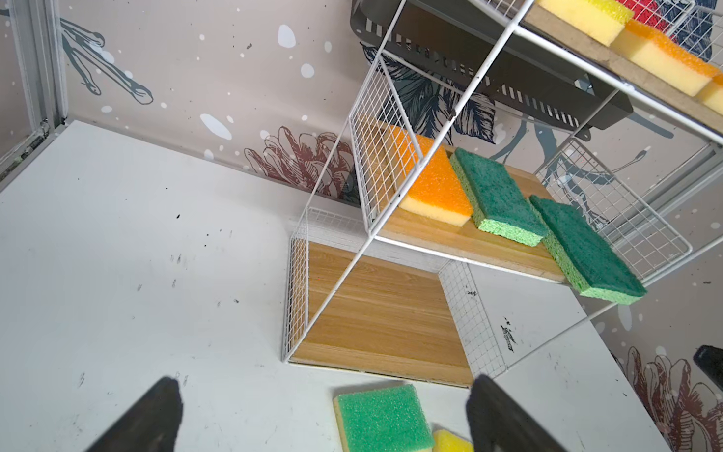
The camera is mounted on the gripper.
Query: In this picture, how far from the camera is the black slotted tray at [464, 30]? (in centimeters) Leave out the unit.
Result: 38.3
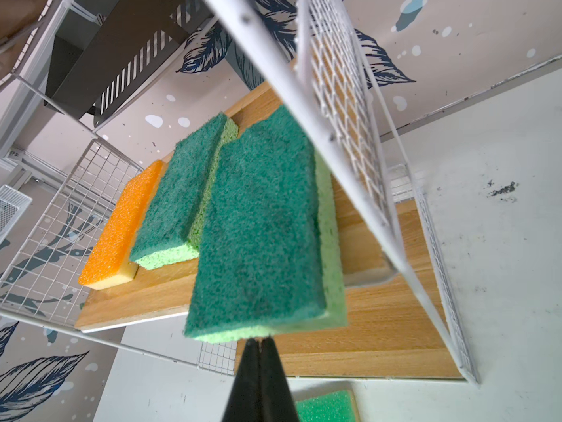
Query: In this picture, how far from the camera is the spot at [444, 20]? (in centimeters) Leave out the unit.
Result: 36.3
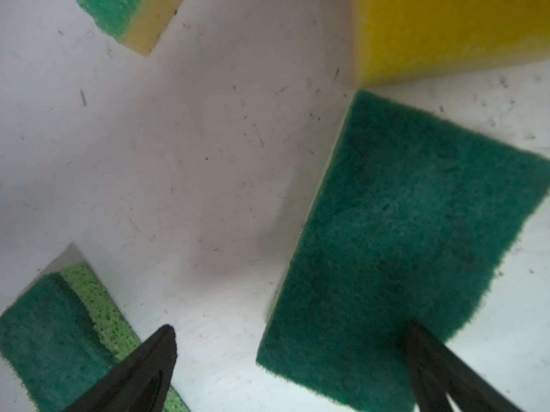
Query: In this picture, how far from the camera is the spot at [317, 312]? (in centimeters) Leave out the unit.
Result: 9.7
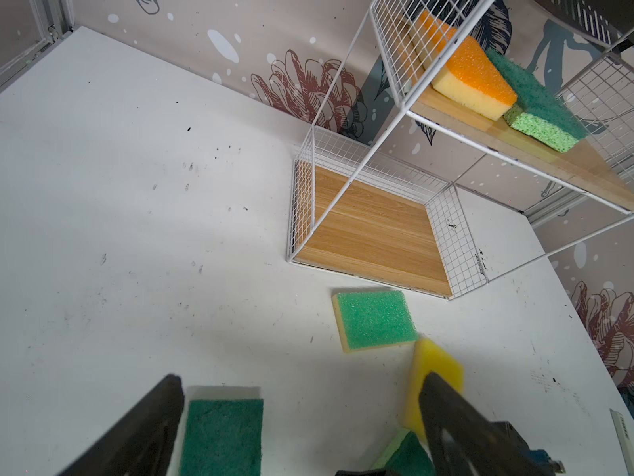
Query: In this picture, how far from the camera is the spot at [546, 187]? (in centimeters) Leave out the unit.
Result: 78.2
